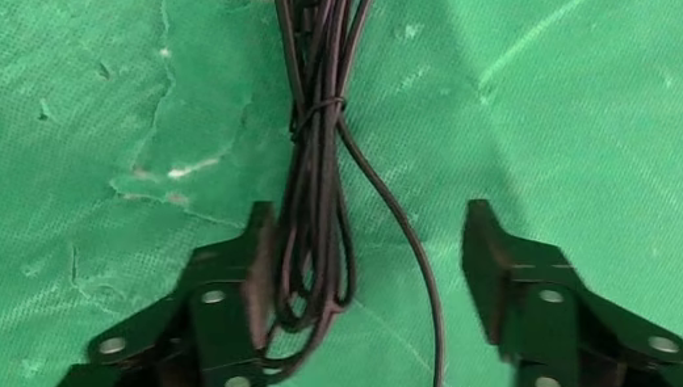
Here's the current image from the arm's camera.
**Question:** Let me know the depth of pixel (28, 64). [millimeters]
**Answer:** Approximately 114 mm.

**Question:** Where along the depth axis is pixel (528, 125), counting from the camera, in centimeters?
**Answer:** The depth is 13.2 cm.

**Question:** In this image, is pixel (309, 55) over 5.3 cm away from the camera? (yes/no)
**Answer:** Yes.

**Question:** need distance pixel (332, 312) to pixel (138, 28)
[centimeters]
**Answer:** Somewhere around 7.3 cm.

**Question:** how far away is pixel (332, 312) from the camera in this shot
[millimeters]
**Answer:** Approximately 126 mm.

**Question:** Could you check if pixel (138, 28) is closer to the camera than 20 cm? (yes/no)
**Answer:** Yes.

